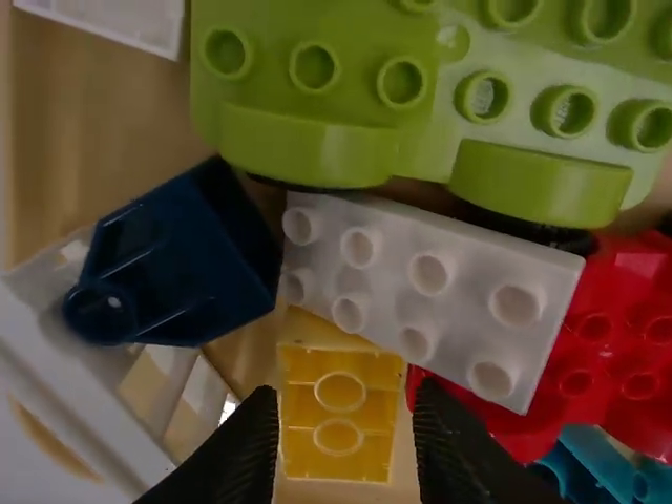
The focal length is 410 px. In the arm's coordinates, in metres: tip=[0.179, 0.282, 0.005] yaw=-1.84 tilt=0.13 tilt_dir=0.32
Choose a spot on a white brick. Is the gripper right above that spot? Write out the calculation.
White brick: pixel (420, 278)
Spot straight below the gripper: (348, 389)
Offset right in the image ≈ 0.015 m
Offset up in the image ≈ 0.032 m
Image right, in the arm's axes = (cos(yaw), sin(yaw)) = (cos(-1.84), sin(-1.84)) = (-0.266, -0.964)
Image up, in the arm's axes = (-sin(yaw), cos(yaw)) = (0.964, -0.266)
Move = offset right × image right + offset up × image up = 0.015 × (-0.266, -0.964) + 0.032 × (0.964, -0.266) = (0.027, -0.023) m
Target = tip + move = (0.179, 0.282) + (0.027, -0.023) = (0.206, 0.259) m
Length of the move = √(0.027² + (-0.023)²) = 0.035 m
Lined up (within 0.02 m)? 0.035 ≥ 0.02, so no
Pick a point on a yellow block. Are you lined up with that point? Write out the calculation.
Yellow block: pixel (339, 415)
Spot straight below the gripper: (348, 389)
Offset right in the image ≈ -0.002 m
Offset up in the image ≈ -0.009 m
Image right, in the arm's axes = (cos(yaw), sin(yaw)) = (cos(-1.84), sin(-1.84)) = (-0.266, -0.964)
Image up, in the arm's axes = (-sin(yaw), cos(yaw)) = (0.964, -0.266)
Move = offset right × image right + offset up × image up = -0.002 × (-0.266, -0.964) + (-0.009) × (0.964, -0.266) = (-0.008, 0.004) m
Target = tip + move = (0.179, 0.282) + (-0.008, 0.004) = (0.171, 0.286) m
Length of the move = √((-0.008)² + 0.004²) = 0.009 m
Lined up (within 0.02 m)? 0.009 < 0.02, so yes
